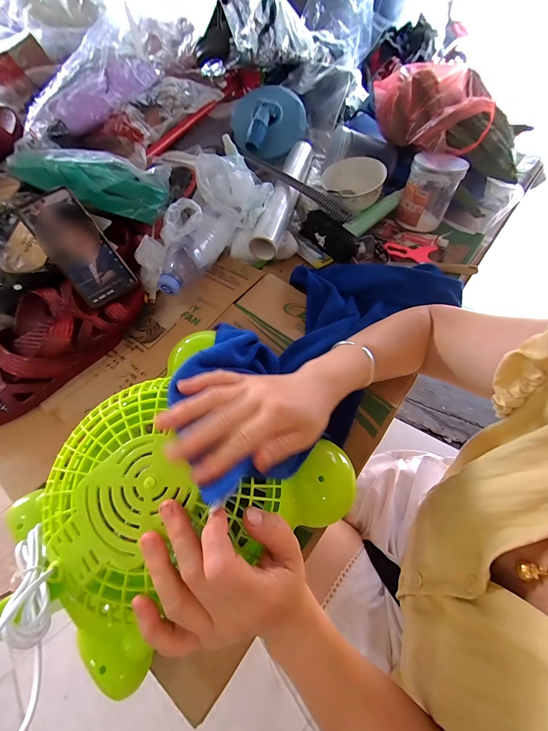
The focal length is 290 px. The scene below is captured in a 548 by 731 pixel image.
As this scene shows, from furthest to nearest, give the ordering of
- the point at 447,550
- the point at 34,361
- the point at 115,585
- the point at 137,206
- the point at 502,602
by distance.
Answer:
1. the point at 137,206
2. the point at 34,361
3. the point at 447,550
4. the point at 502,602
5. the point at 115,585

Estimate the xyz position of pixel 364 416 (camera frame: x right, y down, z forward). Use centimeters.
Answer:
(11.6, 6.5, 37.2)

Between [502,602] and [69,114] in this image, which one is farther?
[69,114]

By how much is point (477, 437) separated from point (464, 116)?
0.511m

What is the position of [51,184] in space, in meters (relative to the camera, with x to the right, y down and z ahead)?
(-0.326, -0.266, 0.427)

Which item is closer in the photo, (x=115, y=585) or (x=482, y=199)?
(x=115, y=585)

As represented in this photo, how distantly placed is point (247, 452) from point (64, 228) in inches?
16.12

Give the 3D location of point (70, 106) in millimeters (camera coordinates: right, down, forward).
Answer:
(-317, -405, 454)

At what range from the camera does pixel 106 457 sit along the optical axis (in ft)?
0.736

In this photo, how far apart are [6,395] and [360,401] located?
0.451 metres

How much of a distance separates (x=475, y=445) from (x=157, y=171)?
0.554m

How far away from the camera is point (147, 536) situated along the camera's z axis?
0.195 metres

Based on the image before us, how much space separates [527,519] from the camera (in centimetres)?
22.6

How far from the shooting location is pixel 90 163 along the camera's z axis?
404mm

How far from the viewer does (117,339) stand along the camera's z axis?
0.433 m

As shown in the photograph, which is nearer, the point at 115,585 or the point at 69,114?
the point at 115,585

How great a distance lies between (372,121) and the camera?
595 mm

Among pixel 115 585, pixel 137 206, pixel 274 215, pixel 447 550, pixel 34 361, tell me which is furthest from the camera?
pixel 274 215

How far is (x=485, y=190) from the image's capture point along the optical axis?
49.6cm

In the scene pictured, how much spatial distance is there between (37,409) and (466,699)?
528 mm

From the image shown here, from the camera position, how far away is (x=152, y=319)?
1.524 feet

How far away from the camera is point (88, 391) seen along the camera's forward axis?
407 mm

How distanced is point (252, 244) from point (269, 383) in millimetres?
310
